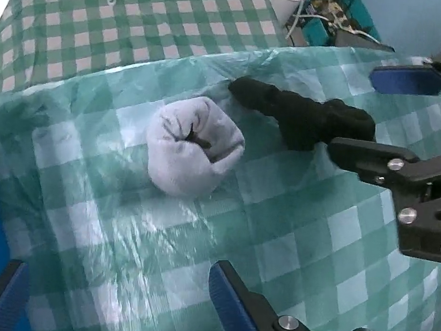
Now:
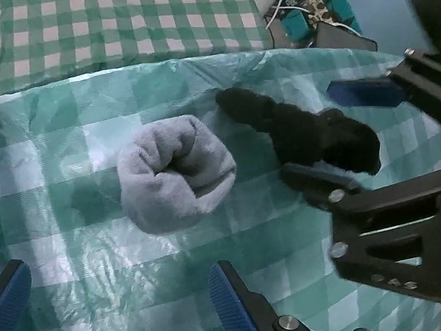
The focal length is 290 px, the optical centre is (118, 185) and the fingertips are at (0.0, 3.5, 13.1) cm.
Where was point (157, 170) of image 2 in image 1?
[178, 138]
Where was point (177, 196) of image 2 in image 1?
[193, 159]
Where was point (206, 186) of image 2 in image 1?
[219, 155]
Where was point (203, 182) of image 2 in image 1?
[216, 152]
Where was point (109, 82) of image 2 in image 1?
[138, 73]
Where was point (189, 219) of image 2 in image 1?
[204, 180]
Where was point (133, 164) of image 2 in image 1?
[157, 131]
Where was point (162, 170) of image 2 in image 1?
[182, 139]
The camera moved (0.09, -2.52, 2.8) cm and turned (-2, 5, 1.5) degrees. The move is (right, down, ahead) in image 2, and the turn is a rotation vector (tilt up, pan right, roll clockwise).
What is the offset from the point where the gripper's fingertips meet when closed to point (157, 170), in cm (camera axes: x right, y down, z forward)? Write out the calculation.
In image 1: (178, 138)
Lens distortion: small
Without the rotation = (178, 138) rotated by (2, -5, -1.5) degrees = (151, 127)
Shift in y = 127 − 170 = -43 px
Pixels from centre = 127 − 185 = -58 px
Depth = (focal length × move down − pixels from centre × move ahead) ÷ shift = (290 × (-2.52) − (-58) × 2.8) ÷ (-43) = (-730.8 − (-162.4)) ÷ (-43) = -568.4 ÷ (-43) = 13.2 cm
Right of the camera = (x − centre x) × depth ÷ focal length = (157 − 118) × 13.2 ÷ 290 = 1.8 cm
Down from the camera = (y − centre y) × depth ÷ focal length = (170 − 185) × 13.2 ÷ 290 = -0.7 cm
From the fingertips = (right, down, depth) − fingertips = (1.8, -0.7, 13.2) − (0.0, 3.5, 13.1) = (1.8, -4.2, 0.1) cm
Between the fingers? no
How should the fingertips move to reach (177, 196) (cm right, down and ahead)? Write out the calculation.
In image 1: (193, 159)
Lens distortion: small
Without the rotation = (193, 159) rotated by (2, -5, -1.5) degrees = (166, 148)
Shift in y = 148 − 196 = -48 px
Pixels from centre = 148 − 185 = -37 px
Depth = (focal length × move down − pixels from centre × move ahead) ÷ shift = (290 × (-2.52) − (-37) × 2.8) ÷ (-48) = (-730.8 − (-103.6)) ÷ (-48) = -627.2 ÷ (-48) = 13.1 cm
Right of the camera = (x − centre x) × depth ÷ focal length = (177 − 118) × 13.1 ÷ 290 = 2.7 cm
Down from the camera = (y − centre y) × depth ÷ focal length = (196 − 185) × 13.1 ÷ 290 = 0.5 cm
From the fingertips = (right, down, depth) − fingertips = (2.7, 0.5, 13.1) − (0.0, 3.5, 13.1) = (2.7, -3.0, 0.0) cm
Between the fingers? no
